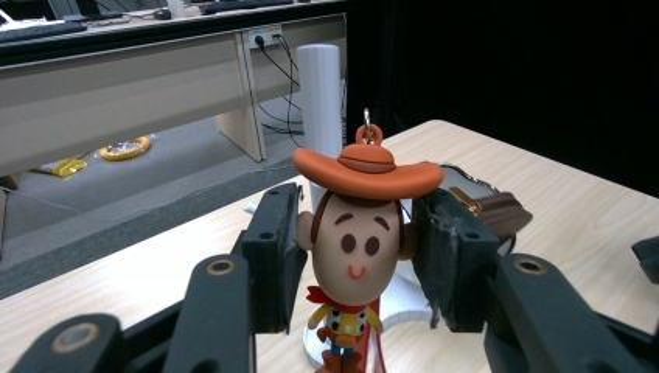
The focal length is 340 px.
[request] Does the spot at column 243, row 118 fall at a range of less than 3.6 metres from the camera?
[reply] yep
[request] Tell me how far into the scene the spot at column 129, row 66 sits, measured from the camera.
[reply] Its depth is about 1.33 metres.
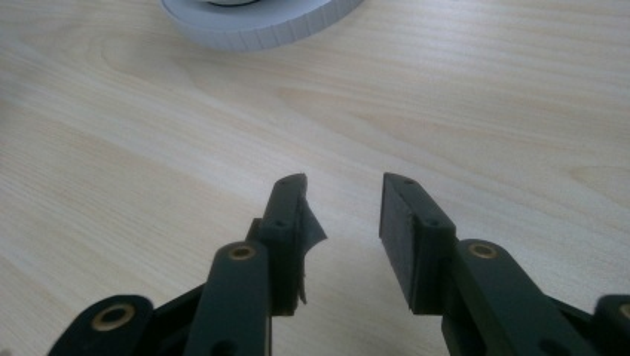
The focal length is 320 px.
[request] Does the spot at column 173, row 278 fall at a range of less than 0.1 metres from the camera?
[reply] nope
[request] Tell me how far into the scene the spot at column 198, row 209 sits, measured from the camera.
[reply] Its depth is about 0.16 metres.
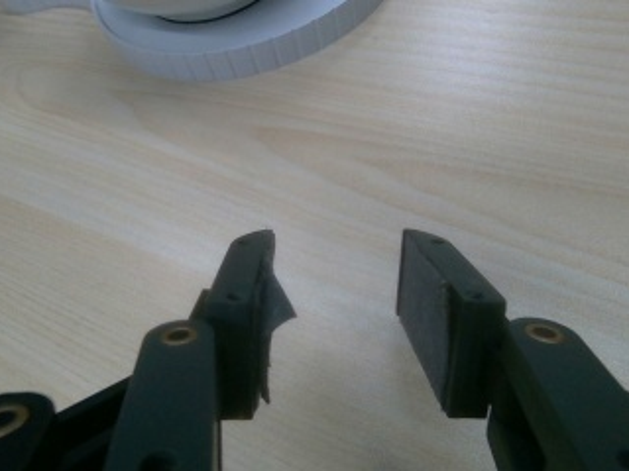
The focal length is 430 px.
[request] Does the spot at column 42, row 246 fall at a range of less than 0.3 metres from the camera?
[reply] yep
[request] Tell me how far into the scene the spot at column 350, row 366 sits, measured from the camera.
[reply] Its depth is about 0.13 metres.
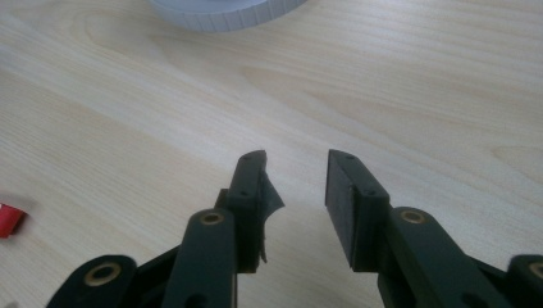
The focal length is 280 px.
[request] Does the spot at column 297, row 279 fall at a range of less than 0.3 metres from the camera?
[reply] yep
[request] Tell me how far into the scene the spot at column 268, row 111 sits, measured from the camera.
[reply] Its depth is about 0.17 metres.
